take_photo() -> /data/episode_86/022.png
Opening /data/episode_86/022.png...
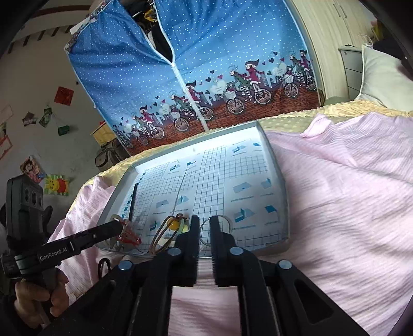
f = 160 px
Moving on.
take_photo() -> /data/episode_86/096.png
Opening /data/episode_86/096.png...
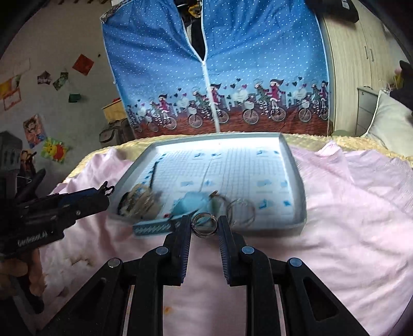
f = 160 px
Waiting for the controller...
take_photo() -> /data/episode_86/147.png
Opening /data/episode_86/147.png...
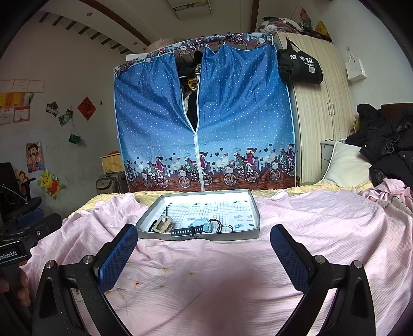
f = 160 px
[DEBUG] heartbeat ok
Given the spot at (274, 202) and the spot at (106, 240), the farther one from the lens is the spot at (274, 202).
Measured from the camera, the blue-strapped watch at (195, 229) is 14.1 inches away.
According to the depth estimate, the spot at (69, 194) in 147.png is 64.9 inches from the camera.
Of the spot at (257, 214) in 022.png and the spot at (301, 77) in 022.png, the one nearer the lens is the spot at (257, 214) in 022.png.
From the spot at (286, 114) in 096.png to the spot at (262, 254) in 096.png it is 38.3 inches.
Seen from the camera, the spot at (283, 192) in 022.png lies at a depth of 6.3 inches.
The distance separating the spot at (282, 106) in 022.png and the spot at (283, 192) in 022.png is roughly 33.2 inches.
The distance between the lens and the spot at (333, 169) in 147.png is 26.2 inches.
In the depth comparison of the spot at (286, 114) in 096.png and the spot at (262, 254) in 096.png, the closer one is the spot at (262, 254) in 096.png.
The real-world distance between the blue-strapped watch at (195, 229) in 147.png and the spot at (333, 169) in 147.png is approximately 32.5 inches.
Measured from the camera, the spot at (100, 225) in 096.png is 10.2 inches away.
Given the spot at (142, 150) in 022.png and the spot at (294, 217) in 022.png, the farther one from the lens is the spot at (142, 150) in 022.png.
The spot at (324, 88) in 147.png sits 35.3 inches from the camera.
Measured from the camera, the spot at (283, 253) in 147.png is 3.2 inches away.
